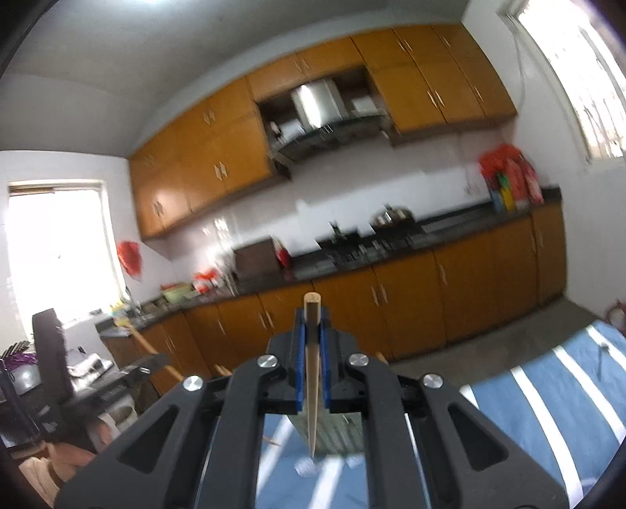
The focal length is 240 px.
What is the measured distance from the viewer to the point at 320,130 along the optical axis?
1.42 m

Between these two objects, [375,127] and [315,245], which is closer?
[375,127]

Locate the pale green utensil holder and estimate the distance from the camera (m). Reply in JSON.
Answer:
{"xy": [336, 433], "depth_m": 0.315}

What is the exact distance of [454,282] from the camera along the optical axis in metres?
1.27

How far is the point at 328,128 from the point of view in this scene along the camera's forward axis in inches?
55.71

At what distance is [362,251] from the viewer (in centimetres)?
155.6

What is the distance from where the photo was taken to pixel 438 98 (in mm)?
1262

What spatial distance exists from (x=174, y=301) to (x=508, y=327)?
9.395 ft

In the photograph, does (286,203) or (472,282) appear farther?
(286,203)

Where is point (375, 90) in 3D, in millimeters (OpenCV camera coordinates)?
(476, -1233, 1447)

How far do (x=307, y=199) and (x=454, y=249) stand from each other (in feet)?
4.03

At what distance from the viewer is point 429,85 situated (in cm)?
125.6

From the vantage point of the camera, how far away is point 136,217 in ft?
6.62

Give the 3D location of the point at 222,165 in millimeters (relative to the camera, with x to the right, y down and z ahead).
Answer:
(-704, -705, 1699)

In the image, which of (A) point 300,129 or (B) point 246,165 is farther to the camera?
(A) point 300,129

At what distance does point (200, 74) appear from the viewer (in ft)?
5.36

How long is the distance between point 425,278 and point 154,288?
243.5 cm

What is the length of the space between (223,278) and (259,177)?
1050mm
